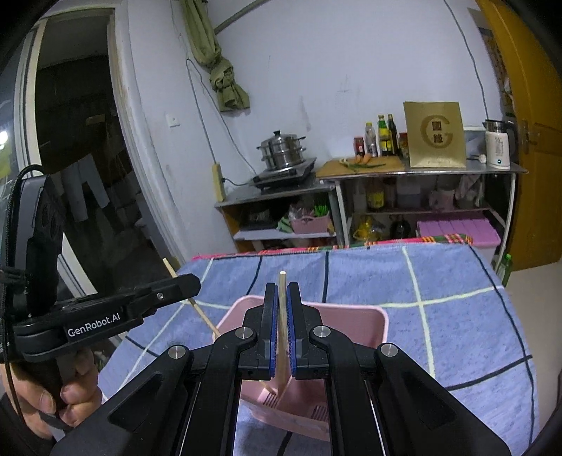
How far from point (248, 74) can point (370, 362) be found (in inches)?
67.71

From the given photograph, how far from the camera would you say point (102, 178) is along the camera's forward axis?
206.6cm

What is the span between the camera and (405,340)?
23.8cm

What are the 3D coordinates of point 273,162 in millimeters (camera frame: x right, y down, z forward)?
(-33, -424, 1211)

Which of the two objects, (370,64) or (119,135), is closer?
(370,64)

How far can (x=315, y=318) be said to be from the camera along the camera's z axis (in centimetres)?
9.1

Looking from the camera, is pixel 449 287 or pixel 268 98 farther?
pixel 268 98

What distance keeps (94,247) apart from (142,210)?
169.8 centimetres

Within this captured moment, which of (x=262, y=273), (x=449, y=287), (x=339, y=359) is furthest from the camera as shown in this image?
(x=262, y=273)

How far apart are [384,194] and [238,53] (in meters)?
1.467

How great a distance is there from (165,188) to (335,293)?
1.035 m

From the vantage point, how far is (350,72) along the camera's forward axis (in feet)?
3.339

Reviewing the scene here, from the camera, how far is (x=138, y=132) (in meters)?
0.869

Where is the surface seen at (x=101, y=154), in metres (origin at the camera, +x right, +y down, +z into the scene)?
(-2.369, -1.080, 1.995)

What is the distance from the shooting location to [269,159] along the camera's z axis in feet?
3.985

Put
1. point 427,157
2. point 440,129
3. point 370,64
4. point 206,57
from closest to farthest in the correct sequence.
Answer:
point 440,129 < point 427,157 < point 370,64 < point 206,57

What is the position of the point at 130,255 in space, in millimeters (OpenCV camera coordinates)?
(-2418, 321, 2898)

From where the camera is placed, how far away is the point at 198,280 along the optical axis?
6.54 inches

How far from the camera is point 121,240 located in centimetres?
278.4

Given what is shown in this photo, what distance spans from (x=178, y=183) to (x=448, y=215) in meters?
1.623

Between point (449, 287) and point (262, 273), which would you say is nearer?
point (449, 287)

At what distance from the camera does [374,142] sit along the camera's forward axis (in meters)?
1.176

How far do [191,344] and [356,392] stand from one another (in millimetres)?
374
